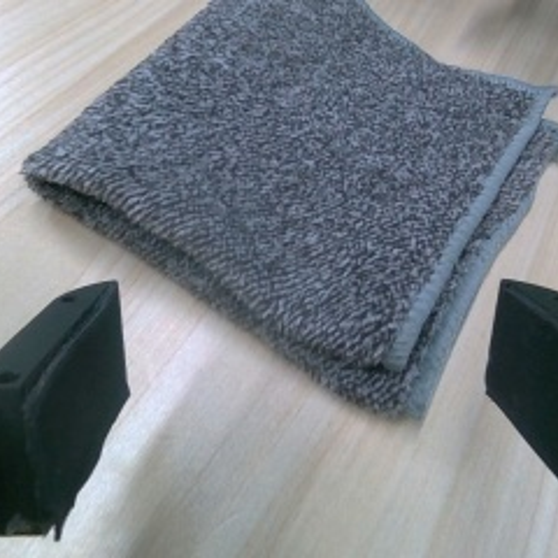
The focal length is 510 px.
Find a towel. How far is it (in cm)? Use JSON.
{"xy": [298, 175], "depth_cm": 16.6}
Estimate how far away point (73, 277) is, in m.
0.156
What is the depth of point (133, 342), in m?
0.147
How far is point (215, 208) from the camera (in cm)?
15.3
